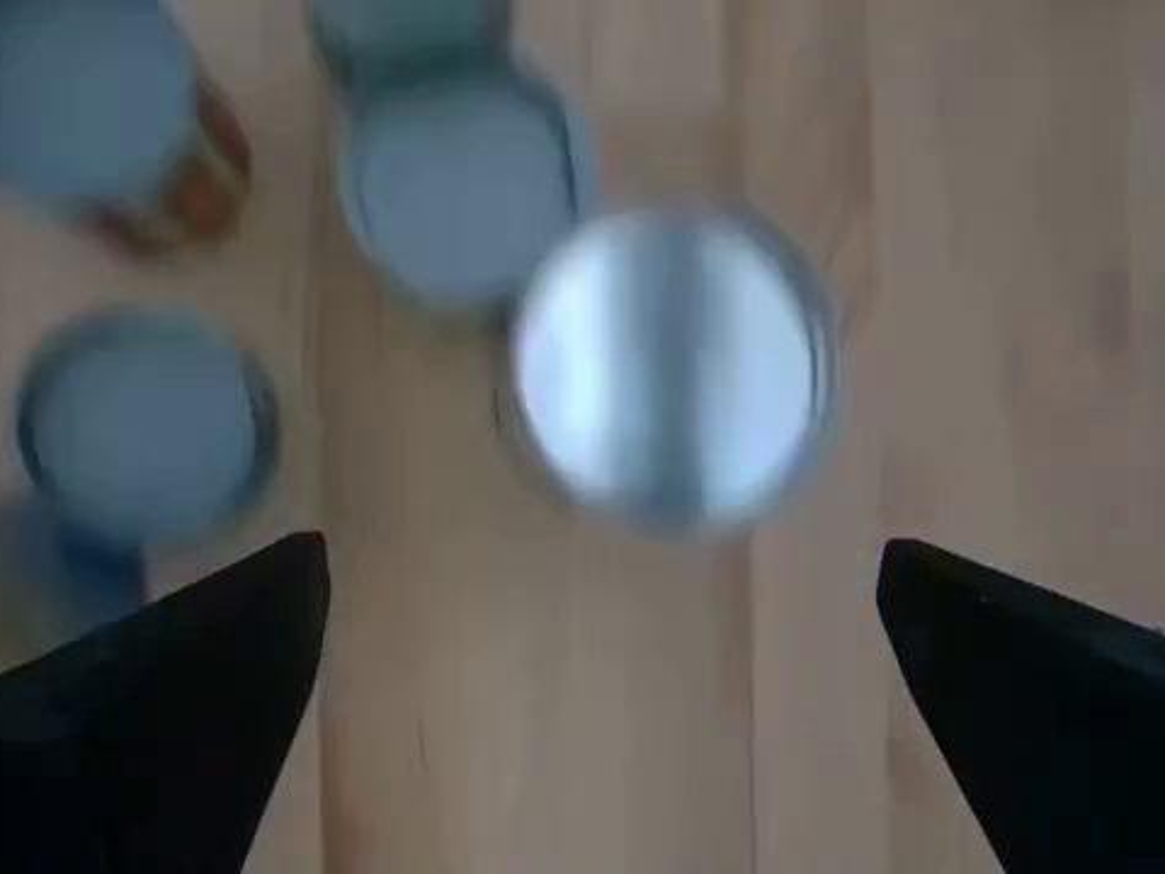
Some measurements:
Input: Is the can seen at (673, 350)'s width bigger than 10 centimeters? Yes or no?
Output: No.
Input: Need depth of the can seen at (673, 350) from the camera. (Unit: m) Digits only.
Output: 0.163
